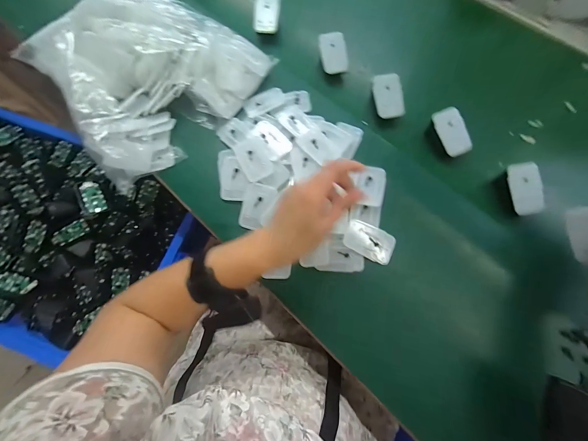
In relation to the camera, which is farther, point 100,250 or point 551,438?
point 100,250

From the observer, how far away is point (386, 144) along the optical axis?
1.430ft

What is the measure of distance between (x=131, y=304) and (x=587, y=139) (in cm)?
86.2

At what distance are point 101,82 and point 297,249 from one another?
1.372 feet

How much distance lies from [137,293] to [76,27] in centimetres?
41.0

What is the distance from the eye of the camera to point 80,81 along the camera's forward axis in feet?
1.252

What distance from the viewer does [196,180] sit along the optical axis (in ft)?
1.609

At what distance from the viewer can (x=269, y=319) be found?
0.455 meters

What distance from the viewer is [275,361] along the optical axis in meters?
0.375

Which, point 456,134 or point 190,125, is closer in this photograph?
point 456,134

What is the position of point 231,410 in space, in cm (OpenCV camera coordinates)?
(-5.4, 16.4, 22.4)

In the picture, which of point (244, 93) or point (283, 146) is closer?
point (283, 146)

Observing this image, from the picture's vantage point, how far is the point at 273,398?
1.061 feet

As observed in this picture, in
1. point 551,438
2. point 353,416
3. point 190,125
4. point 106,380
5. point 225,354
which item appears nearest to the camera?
point 106,380

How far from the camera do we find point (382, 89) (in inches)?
16.26

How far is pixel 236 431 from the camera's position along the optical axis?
0.684 feet

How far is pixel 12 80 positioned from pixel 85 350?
4.971ft

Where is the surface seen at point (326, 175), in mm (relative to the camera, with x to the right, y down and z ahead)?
(32, -45, 258)

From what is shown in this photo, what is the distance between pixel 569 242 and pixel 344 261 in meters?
0.281

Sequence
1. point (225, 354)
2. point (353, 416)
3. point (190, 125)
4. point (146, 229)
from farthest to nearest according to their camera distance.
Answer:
point (146, 229) → point (190, 125) → point (225, 354) → point (353, 416)

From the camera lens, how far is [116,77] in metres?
0.427

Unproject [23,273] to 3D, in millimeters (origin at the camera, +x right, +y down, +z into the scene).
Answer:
(-505, 99, 483)

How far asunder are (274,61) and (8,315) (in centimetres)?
65.9
